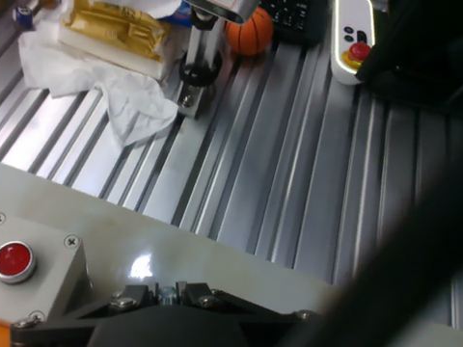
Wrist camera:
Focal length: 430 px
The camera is 15.4 inches above the work surface.
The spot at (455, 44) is 2.4 inches above the work surface.
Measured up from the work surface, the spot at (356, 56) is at 1.9 inches.
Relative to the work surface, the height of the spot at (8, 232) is 3.2 inches.
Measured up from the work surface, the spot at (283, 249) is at 0.0 inches.
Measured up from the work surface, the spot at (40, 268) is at 3.2 inches.
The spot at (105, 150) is 0.0 inches above the work surface.
